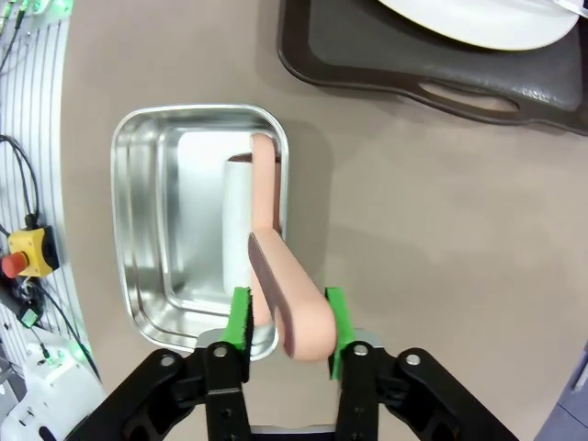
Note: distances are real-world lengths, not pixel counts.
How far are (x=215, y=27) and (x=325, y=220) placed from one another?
183 mm

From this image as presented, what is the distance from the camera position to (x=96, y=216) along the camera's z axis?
0.288 metres

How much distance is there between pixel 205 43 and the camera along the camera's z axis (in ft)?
0.773

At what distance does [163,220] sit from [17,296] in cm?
50.2

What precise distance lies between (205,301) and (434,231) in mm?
207

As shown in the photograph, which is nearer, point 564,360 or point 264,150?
point 264,150

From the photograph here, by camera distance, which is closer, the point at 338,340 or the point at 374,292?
the point at 338,340

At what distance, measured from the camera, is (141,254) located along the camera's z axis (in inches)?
9.97

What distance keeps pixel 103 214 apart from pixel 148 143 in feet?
0.321

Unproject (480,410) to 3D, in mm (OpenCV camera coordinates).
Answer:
(51, 51, 72)

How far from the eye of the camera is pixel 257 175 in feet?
0.649

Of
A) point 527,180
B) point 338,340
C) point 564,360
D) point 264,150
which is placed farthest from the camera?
point 564,360

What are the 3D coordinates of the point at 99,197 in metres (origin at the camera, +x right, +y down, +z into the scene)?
(-0.189, -0.029, 0.282)

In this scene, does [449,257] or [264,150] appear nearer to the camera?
[264,150]

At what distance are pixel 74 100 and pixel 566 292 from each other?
1.714 ft

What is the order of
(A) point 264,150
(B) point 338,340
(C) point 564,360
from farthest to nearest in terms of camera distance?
(C) point 564,360 → (A) point 264,150 → (B) point 338,340

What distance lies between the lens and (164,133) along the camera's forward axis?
24.8 centimetres

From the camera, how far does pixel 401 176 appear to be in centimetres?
24.5

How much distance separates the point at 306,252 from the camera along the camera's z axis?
270 millimetres

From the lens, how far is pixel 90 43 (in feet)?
0.800

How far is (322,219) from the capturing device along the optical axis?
0.858 ft

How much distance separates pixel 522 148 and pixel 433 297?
0.487ft

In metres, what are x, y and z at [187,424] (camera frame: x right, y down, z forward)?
(-0.134, 0.246, 0.348)
